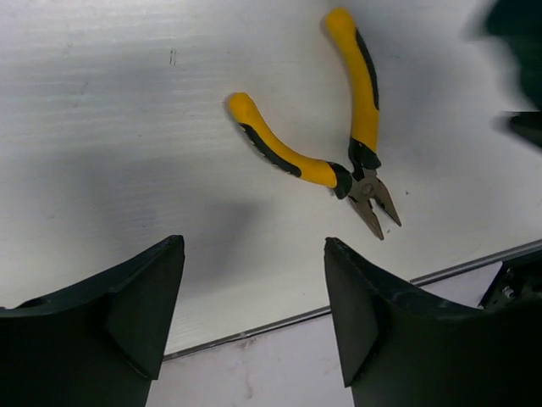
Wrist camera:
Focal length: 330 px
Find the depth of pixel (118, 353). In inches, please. Roughly 3.3 in.
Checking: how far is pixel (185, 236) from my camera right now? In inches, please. Roughly 7.9 in.
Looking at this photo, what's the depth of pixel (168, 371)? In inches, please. Roughly 10.0 in.
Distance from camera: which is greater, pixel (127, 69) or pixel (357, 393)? Pixel (127, 69).
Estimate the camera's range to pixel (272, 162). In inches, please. Roughly 7.2 in.
